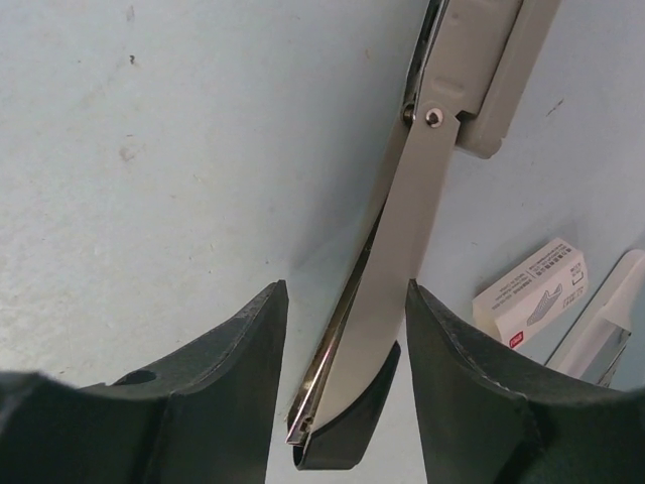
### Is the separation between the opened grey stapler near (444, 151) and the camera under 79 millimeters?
no

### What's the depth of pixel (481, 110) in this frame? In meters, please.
0.134 meters or so.

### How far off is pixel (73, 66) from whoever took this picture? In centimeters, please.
11.8 centimeters or so.

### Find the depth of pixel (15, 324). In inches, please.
Close to 5.4 inches.

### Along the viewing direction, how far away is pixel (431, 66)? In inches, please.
Roughly 5.1 inches.

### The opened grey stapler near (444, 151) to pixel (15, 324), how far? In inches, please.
Approximately 5.6 inches.

